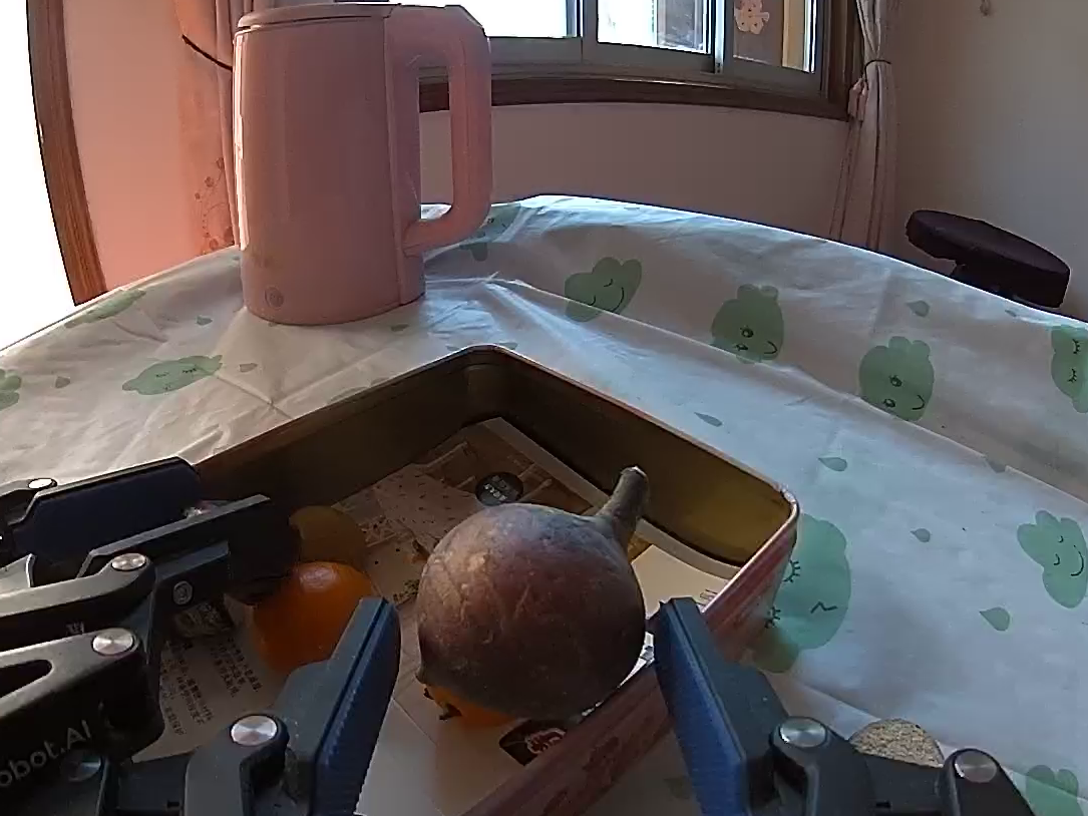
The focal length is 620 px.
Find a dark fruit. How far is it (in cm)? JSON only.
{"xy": [528, 604], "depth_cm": 9.0}
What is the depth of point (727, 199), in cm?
165.0
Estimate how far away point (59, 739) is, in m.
0.061
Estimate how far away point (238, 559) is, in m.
0.133
